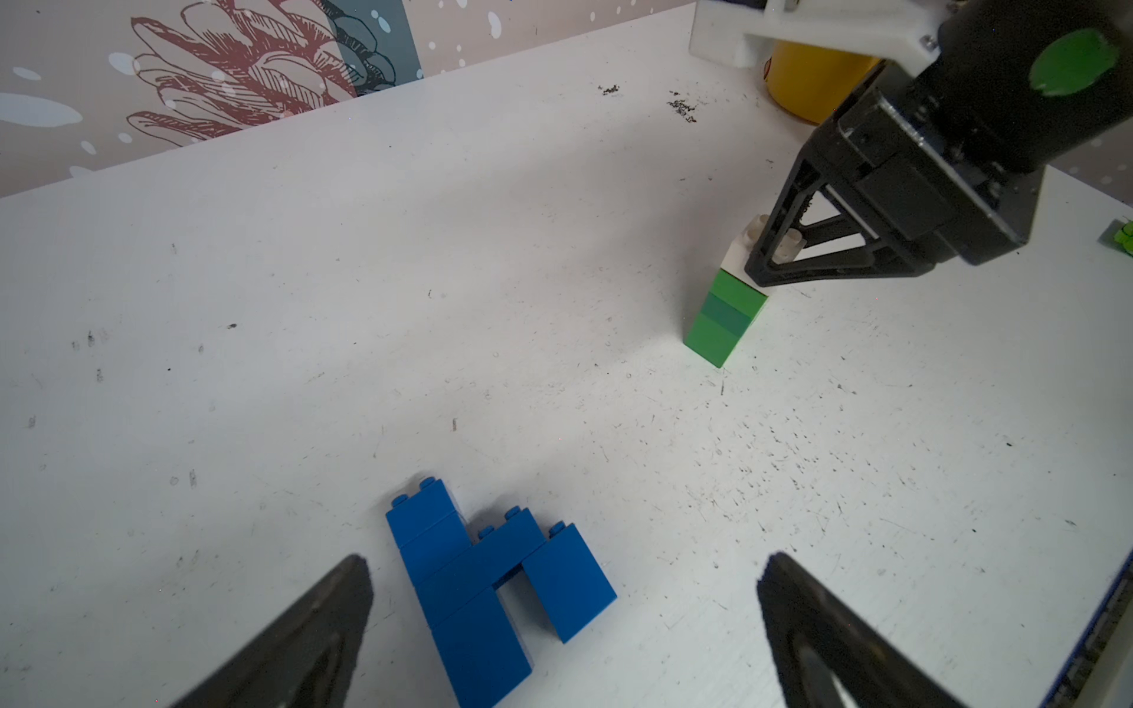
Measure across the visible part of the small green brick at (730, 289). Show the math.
Actual size ≈ 3.1 cm
Endpoints: (714, 280), (759, 307)
Size in pixels = √((759 - 714)² + (307 - 280)²) = 52 px
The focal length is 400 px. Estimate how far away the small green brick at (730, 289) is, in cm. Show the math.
Depth = focal length · actual size / size in pixels = 400 · 3.1 / 52 = 23.8 cm
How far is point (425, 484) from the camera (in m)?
0.22
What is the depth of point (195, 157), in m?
0.41
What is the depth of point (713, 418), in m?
0.27
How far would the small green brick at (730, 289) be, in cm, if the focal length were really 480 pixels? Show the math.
Depth = focal length · actual size / size in pixels = 480 · 3.1 / 52 = 28.6 cm
